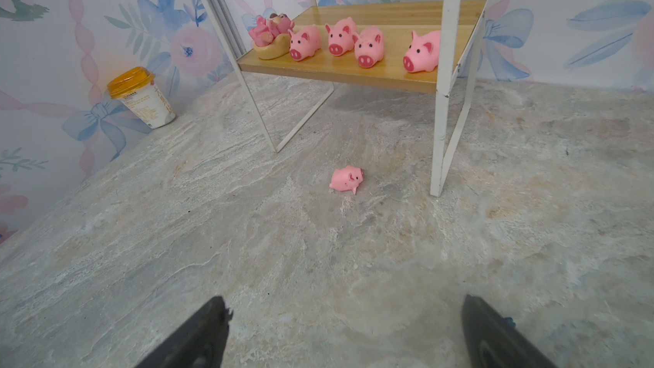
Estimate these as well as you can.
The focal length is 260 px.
How far must the jaws travel forward to reach the level of the pig near (340,31)?
26.3 cm.
how far should the hand go to the side and up or down to be in front of the pig near (340,31)
Left by 1.2 cm and up by 8.1 cm.
